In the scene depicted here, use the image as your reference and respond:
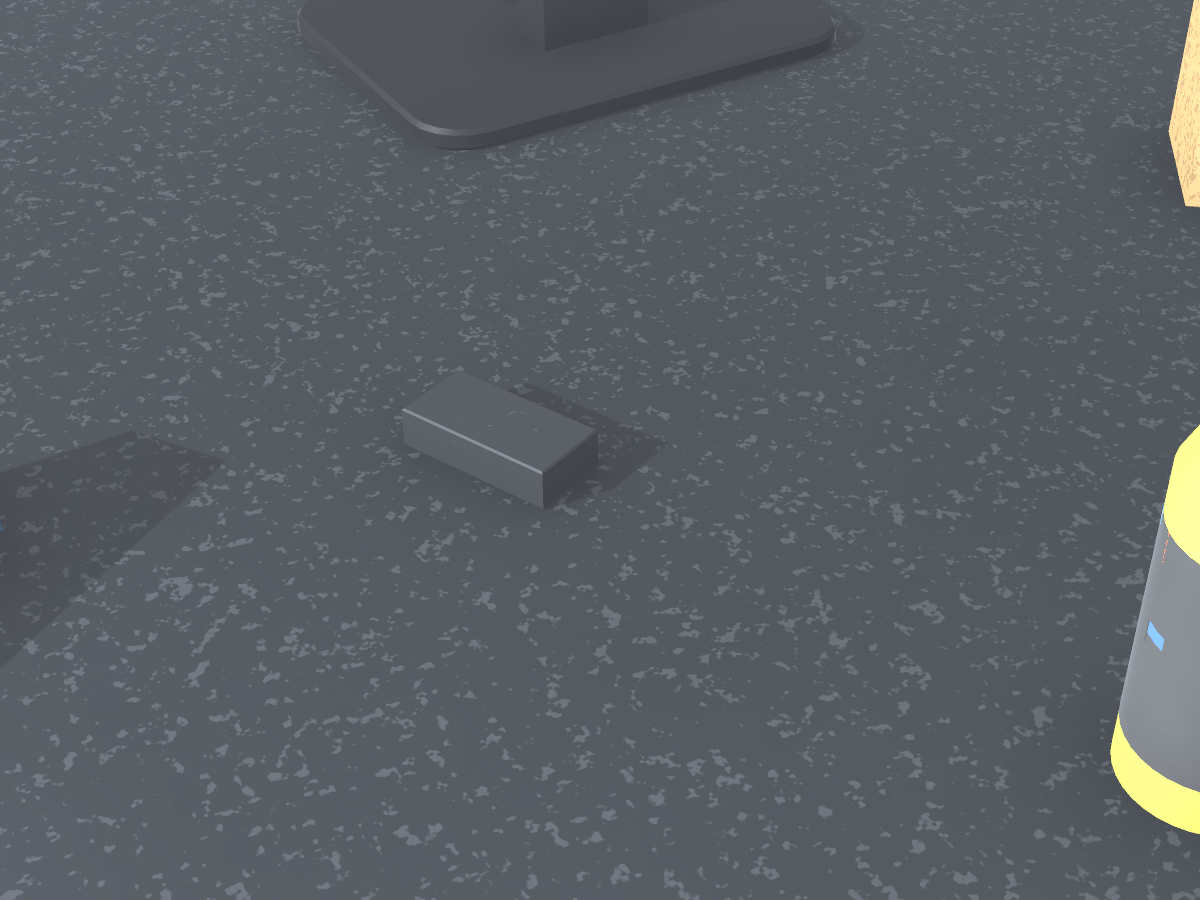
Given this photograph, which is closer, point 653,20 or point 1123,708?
point 1123,708

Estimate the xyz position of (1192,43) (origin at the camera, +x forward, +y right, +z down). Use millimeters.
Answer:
(768, 243, -167)

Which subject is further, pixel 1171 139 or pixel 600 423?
pixel 1171 139

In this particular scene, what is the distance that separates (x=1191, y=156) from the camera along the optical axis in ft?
2.464

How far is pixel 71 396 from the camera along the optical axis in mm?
655

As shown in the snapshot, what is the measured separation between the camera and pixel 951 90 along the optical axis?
84.3 centimetres

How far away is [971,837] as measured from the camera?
490 millimetres

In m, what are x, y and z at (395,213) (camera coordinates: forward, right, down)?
(0.757, -0.083, -0.096)

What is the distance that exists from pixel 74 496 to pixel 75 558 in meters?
0.032

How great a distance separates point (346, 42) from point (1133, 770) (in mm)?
527

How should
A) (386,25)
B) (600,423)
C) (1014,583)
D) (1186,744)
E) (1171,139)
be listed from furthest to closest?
(386,25)
(1171,139)
(600,423)
(1014,583)
(1186,744)

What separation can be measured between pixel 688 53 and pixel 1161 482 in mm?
340

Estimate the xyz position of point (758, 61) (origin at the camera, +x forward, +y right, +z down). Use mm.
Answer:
(853, 72, -177)

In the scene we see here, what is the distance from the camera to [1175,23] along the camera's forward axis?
0.900 m

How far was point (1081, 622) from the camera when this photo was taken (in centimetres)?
55.7

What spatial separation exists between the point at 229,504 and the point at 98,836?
141mm

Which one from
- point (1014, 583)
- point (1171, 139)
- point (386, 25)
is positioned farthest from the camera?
point (386, 25)

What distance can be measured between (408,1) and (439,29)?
0.037 m

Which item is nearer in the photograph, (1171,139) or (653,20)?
(1171,139)

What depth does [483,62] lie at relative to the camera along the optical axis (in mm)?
847

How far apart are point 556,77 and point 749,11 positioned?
0.376ft

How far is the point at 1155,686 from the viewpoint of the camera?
1.566 feet

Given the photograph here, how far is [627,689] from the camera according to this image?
0.536 meters
